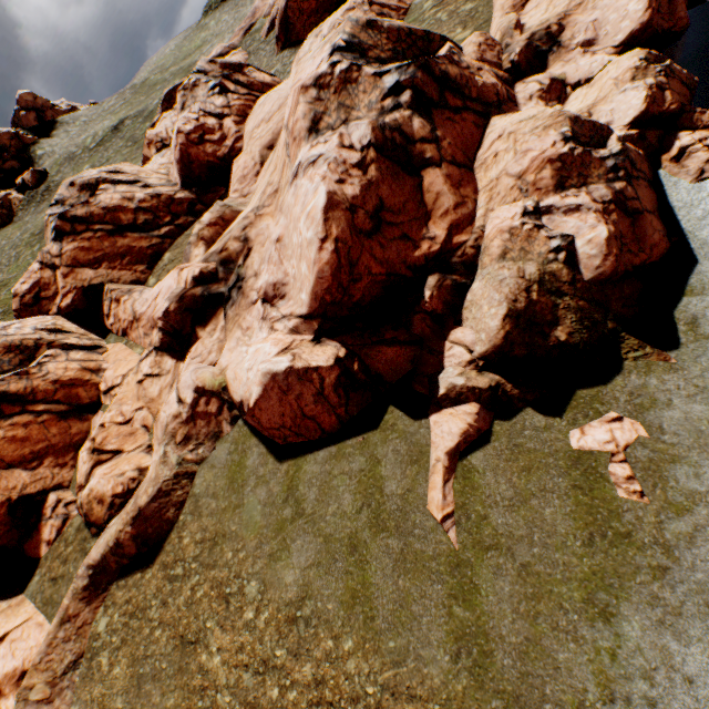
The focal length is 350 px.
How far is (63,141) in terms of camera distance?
62.3 m

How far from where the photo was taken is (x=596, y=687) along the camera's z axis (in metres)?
7.52

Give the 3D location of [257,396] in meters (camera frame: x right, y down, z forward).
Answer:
(-3.71, 1.59, 13.59)

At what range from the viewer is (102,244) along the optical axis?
27953mm

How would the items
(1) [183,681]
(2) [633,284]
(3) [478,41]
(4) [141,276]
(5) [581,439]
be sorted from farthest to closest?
(4) [141,276]
(3) [478,41]
(1) [183,681]
(2) [633,284]
(5) [581,439]

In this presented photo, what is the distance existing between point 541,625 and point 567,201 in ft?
37.3

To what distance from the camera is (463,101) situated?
1444 cm

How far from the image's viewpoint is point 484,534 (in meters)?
9.58

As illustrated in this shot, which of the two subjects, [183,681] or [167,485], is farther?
[167,485]

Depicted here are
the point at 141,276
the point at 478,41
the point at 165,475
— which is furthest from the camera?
the point at 141,276

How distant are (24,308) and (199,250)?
17.6 m

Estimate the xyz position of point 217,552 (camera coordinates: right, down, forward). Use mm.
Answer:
(-5141, 7430, 13320)

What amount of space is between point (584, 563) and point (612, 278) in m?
7.61

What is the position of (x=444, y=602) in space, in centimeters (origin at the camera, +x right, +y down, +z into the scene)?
(237, 650, 931)

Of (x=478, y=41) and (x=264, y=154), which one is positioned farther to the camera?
(x=264, y=154)

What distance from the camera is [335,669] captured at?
9.79 metres

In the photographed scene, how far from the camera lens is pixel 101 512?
16.6 m

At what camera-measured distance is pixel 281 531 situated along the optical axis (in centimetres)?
1245

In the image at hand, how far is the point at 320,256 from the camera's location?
39.0ft

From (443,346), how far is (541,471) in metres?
4.73

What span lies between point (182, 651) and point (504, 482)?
12.3 metres

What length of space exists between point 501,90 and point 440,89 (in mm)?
3356

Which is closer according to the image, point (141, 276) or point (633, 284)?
point (633, 284)
